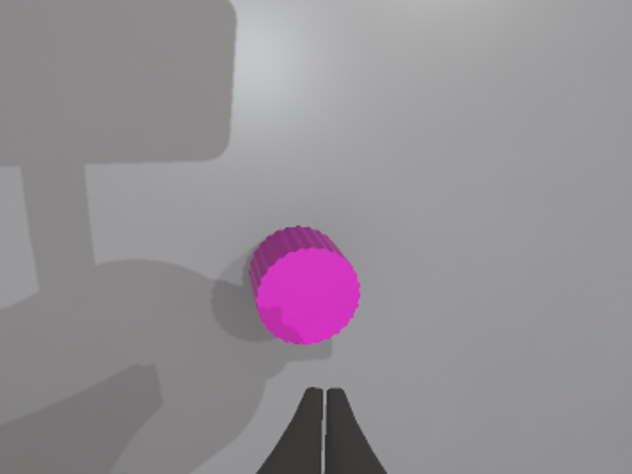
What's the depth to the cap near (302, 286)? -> Depth: 15.9 centimeters.
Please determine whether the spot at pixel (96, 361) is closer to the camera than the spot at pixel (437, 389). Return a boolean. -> True
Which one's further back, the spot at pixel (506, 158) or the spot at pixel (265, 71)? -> That would be the spot at pixel (506, 158).
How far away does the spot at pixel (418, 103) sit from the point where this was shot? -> Maybe 17.4 centimeters.
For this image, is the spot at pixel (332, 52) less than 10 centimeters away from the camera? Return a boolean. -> False
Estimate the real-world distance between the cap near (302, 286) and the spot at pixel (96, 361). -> About 7.8 centimeters apart.
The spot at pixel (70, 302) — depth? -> Depth: 16.9 centimeters.
